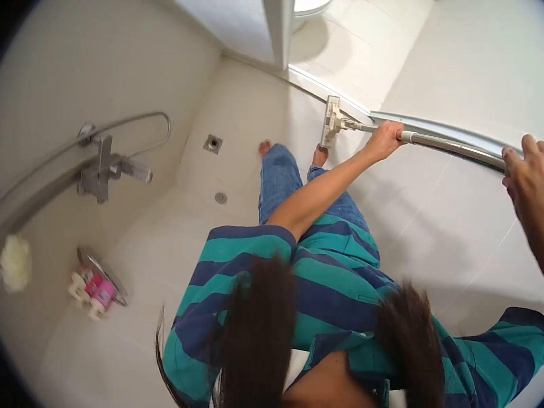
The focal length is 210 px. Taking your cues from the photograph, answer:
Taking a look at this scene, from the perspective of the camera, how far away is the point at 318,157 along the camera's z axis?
1107mm

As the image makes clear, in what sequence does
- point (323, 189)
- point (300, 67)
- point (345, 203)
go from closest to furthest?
point (323, 189) < point (345, 203) < point (300, 67)

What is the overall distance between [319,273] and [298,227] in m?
0.105

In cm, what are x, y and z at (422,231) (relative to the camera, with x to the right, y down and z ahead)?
(42.6, 8.2, 47.8)

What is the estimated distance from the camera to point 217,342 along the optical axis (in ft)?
0.440

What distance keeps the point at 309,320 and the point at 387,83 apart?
1.206 meters

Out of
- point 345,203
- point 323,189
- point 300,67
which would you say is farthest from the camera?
point 300,67

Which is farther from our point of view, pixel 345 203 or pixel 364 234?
pixel 345 203

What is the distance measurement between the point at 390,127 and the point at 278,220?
0.973 ft

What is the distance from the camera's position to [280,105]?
3.408ft

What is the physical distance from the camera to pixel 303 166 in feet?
3.992

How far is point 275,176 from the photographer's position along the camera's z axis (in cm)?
60.2

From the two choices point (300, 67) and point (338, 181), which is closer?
point (338, 181)

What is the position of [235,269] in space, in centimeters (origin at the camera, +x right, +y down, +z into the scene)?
(-4.0, 7.1, 21.9)

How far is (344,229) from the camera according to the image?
15.98 inches

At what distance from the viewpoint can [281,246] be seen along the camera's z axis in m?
0.258

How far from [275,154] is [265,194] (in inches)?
6.63

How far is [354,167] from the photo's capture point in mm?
360

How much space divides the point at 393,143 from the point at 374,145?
46 mm

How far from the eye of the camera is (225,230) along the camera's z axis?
0.989ft

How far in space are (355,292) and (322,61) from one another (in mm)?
1092

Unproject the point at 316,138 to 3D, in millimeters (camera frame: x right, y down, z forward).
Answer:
(241, -361, 1099)

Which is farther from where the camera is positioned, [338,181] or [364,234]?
[364,234]
